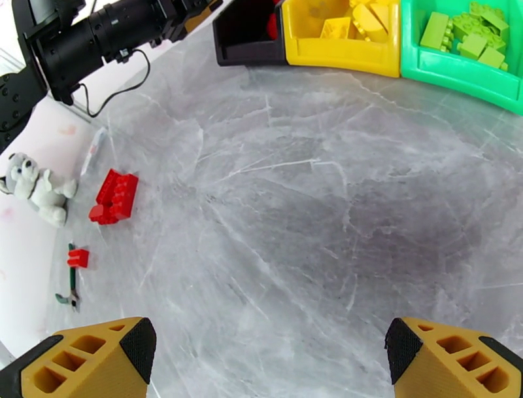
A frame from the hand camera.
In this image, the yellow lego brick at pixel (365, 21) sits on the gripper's right.
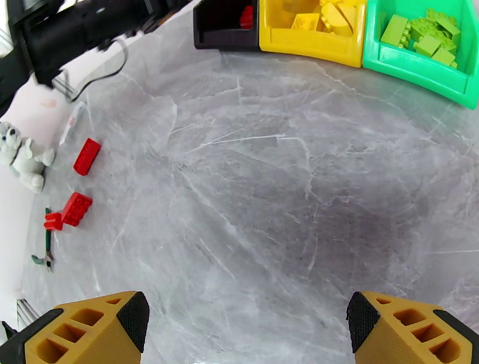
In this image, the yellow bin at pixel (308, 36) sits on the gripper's right.
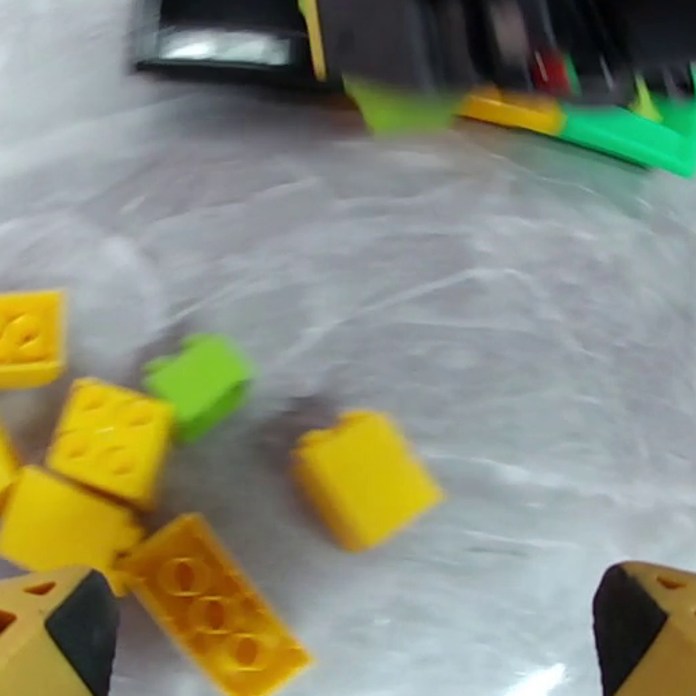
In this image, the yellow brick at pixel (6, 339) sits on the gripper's left.
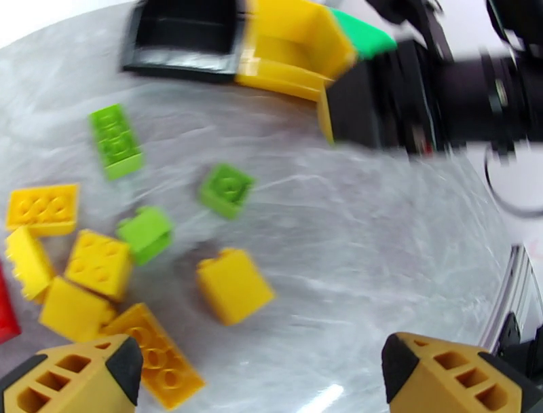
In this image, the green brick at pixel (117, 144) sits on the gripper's left.
